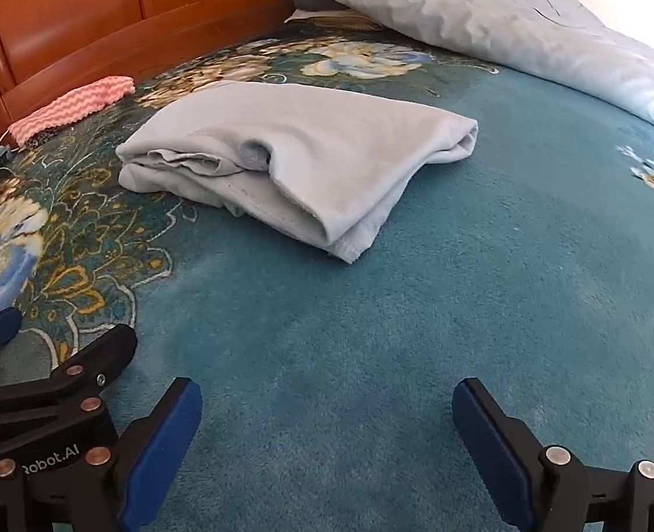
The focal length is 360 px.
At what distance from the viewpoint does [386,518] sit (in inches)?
3.66

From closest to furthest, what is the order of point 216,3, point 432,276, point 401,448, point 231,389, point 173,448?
point 173,448 → point 401,448 → point 231,389 → point 432,276 → point 216,3

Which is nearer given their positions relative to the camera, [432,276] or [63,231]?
[432,276]

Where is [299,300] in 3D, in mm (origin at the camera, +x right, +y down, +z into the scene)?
(-12, 15, 160)

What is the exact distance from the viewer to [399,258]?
172 mm

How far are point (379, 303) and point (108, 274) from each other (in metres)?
0.155

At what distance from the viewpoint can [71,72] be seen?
43.7 cm

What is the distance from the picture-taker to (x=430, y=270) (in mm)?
165

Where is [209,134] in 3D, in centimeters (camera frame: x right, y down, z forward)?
(-7.8, -8.8, 21.9)

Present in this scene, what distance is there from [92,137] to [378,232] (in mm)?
393

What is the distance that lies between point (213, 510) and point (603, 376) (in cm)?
16.3

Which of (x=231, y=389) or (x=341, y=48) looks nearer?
(x=231, y=389)

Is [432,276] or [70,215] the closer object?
[432,276]

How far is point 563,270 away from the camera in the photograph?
157 mm

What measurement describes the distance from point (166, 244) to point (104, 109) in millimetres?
430

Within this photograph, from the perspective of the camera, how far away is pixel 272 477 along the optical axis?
0.106 m

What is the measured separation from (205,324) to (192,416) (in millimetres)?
59

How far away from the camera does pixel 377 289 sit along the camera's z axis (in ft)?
0.524

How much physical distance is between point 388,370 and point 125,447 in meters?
0.096

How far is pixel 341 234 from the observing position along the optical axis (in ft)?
0.497

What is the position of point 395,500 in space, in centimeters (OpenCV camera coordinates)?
(2.2, 7.5, 9.7)

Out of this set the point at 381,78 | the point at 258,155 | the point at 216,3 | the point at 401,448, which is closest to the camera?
the point at 401,448

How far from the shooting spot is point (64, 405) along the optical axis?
86 millimetres
